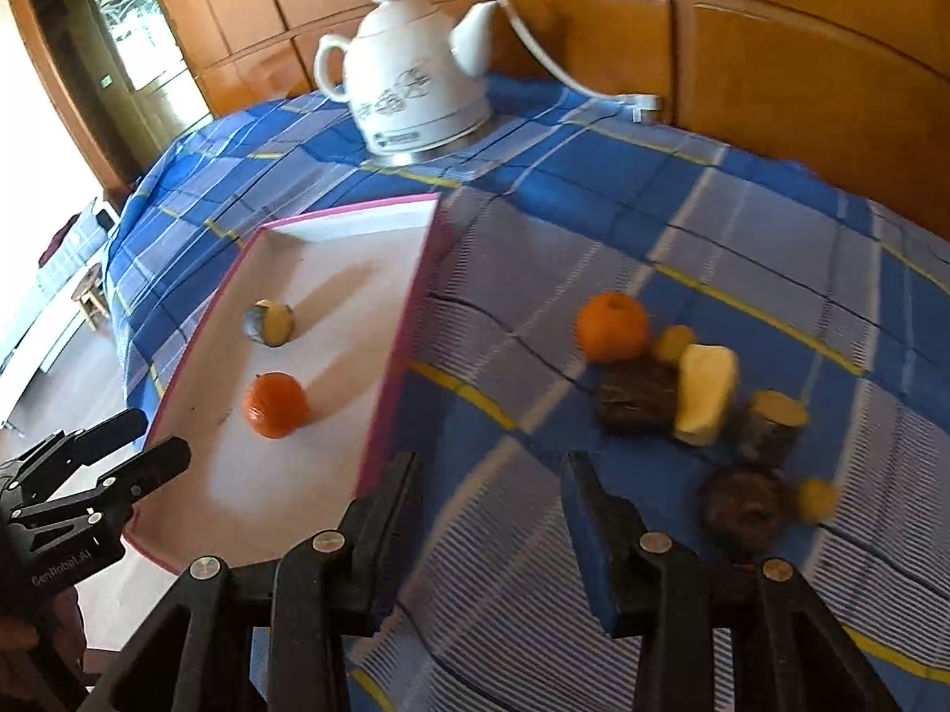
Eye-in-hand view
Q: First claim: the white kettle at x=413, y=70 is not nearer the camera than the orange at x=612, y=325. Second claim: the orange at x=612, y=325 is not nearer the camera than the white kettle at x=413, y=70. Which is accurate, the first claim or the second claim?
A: The first claim.
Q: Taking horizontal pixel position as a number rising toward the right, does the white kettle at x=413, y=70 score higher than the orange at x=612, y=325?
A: No.
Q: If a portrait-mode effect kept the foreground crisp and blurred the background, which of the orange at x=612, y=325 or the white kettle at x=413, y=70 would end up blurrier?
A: The white kettle.
